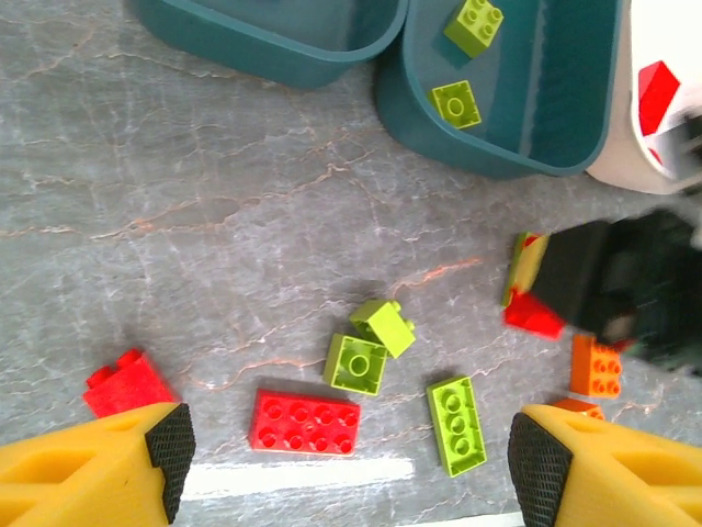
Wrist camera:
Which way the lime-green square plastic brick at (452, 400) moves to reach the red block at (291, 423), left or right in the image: left.
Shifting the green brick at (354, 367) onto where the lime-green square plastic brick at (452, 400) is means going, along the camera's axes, 7.1cm right, 3.2cm down and 3.5cm forward.
